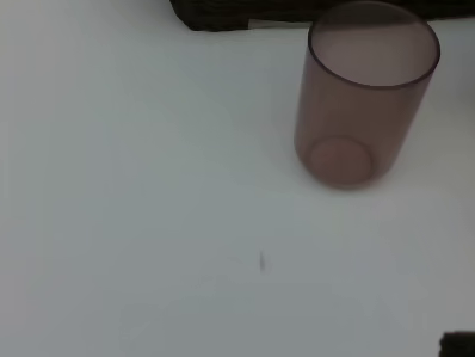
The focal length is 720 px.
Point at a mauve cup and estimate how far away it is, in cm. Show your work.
Pixel: (374, 53)
Opposite edges: (316, 178), (392, 5)
Apparent span = √((392 - 316)² + (178 - 5)²) = 189 px
True span ≈ 11.0 cm
Depth = focal length × true span / apparent span = 720 × 11.0 / 189 = 41.9 cm
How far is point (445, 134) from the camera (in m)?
0.479
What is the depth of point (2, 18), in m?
0.563
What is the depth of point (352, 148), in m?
0.414
